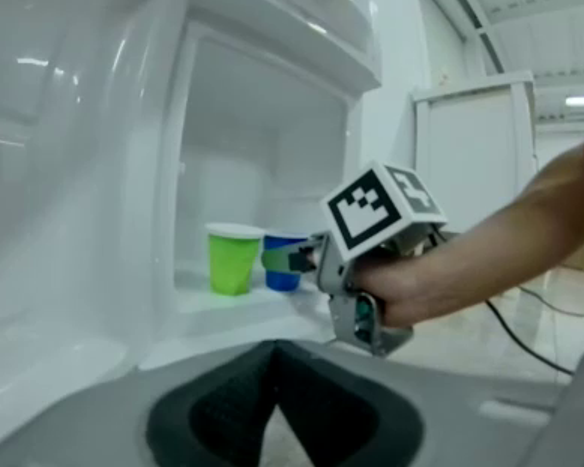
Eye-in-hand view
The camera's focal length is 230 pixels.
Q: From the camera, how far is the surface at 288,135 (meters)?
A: 0.420
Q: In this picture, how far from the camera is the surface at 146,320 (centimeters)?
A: 16.0
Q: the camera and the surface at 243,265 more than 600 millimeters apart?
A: Nope.
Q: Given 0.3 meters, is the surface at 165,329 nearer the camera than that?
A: Yep.
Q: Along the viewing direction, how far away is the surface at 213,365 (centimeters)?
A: 7.8
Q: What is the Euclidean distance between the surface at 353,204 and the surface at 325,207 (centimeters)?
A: 2.8
